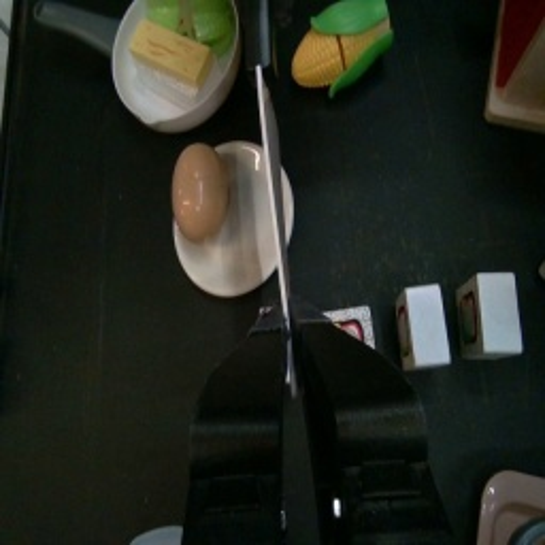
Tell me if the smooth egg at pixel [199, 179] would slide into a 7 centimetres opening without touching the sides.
yes
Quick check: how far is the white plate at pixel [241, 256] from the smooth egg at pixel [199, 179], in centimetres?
roughly 5.9 centimetres
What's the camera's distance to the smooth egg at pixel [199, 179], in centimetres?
Close to 27.0 centimetres.
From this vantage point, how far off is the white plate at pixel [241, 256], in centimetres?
Roughly 28.9 centimetres from the viewpoint.
